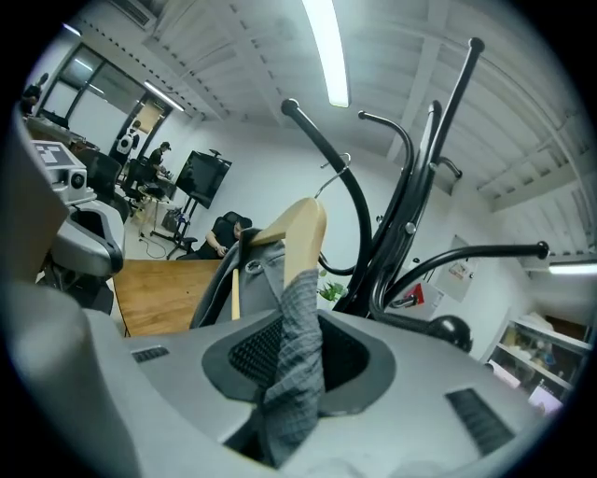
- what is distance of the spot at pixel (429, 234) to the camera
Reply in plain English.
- About 1.23m from the camera.
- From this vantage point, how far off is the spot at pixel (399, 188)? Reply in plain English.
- Somewhere near 0.16m.
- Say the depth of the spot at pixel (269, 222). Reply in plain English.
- Maybe 1.74m.
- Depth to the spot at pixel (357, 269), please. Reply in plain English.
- Close to 0.15m.
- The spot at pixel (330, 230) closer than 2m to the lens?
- yes
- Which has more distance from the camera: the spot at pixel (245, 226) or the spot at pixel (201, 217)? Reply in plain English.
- The spot at pixel (201, 217) is farther.
